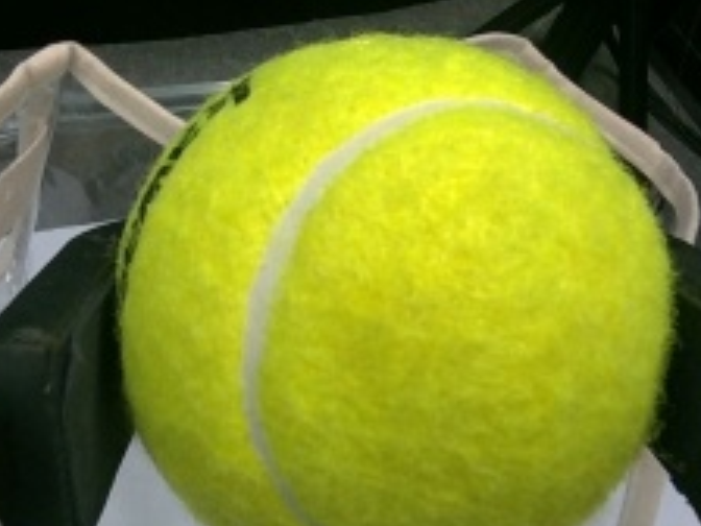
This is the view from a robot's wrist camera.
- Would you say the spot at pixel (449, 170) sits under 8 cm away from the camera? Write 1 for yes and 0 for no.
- 1
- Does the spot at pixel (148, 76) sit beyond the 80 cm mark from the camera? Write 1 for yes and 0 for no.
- 1
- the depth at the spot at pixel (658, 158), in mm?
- Roughly 277 mm from the viewpoint.
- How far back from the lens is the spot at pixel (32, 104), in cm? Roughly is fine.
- Close to 19 cm.
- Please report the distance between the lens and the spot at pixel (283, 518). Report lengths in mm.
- Roughly 68 mm from the viewpoint.
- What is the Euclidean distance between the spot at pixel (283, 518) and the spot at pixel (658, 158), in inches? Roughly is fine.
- About 10 in, straight-line.
